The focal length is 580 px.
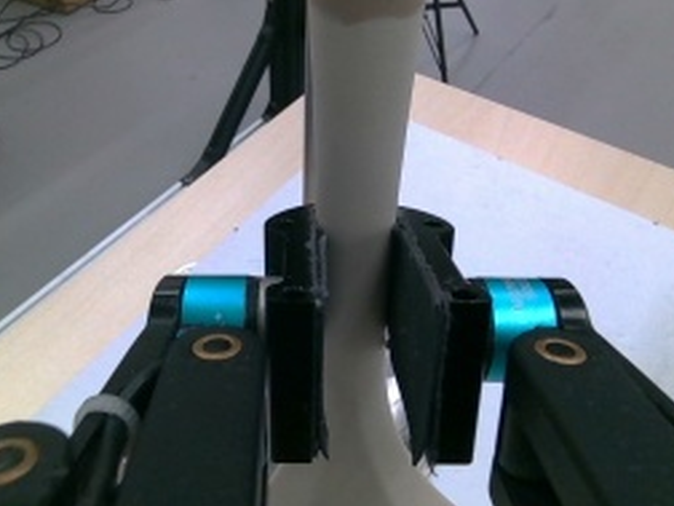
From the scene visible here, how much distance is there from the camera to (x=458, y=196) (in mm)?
469

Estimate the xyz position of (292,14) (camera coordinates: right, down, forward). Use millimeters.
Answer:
(-93, -501, 1197)

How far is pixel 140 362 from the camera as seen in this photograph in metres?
0.072

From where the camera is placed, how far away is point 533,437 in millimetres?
66

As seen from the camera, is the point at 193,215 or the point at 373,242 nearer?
the point at 373,242

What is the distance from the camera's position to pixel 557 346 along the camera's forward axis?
0.073 metres

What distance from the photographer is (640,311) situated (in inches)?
15.94

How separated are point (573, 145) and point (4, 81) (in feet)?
5.408

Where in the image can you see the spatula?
[354,178]

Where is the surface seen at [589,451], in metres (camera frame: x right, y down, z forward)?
(0.023, 0.018, 0.056)

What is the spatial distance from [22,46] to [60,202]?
0.760m

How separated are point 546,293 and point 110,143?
1.537m

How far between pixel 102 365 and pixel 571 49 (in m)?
1.952

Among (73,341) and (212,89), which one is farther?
(212,89)

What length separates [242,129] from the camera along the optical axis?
151.0cm

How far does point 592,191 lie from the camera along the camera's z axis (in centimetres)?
50.2

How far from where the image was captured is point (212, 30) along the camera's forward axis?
6.096ft

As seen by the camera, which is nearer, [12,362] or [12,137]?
[12,362]
